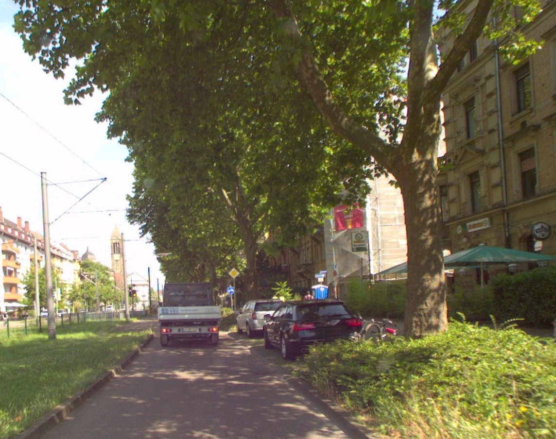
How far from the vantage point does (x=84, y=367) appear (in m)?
9.95

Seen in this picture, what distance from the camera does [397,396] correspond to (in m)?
5.57

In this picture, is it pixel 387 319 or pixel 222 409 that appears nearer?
pixel 222 409

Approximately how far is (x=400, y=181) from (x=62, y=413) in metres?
6.44

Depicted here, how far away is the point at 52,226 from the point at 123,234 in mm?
19997

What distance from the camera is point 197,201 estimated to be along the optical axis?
97.4ft

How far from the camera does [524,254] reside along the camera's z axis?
21.3 meters

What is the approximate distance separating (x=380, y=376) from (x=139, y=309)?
169 ft

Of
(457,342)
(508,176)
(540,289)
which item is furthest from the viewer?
(508,176)

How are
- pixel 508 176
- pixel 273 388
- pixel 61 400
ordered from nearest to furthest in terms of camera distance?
pixel 61 400
pixel 273 388
pixel 508 176

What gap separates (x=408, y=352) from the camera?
265 inches

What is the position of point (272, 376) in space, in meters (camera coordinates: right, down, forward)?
(-0.13, 3.14, 9.42)

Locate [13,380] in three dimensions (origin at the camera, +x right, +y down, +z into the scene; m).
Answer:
(-5.30, 3.14, 8.30)

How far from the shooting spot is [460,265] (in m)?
24.4

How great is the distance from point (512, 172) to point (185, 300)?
17.0 m

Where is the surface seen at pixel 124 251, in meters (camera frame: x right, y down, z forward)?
(-13.29, 2.53, 39.03)

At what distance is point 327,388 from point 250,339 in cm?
1124

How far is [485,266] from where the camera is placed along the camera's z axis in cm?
2521

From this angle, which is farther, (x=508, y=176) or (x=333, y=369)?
(x=508, y=176)

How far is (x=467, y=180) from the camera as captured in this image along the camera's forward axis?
28562 mm

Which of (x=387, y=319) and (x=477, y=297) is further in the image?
(x=477, y=297)

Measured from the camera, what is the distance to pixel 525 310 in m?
14.9

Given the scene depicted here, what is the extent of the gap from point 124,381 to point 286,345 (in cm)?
432
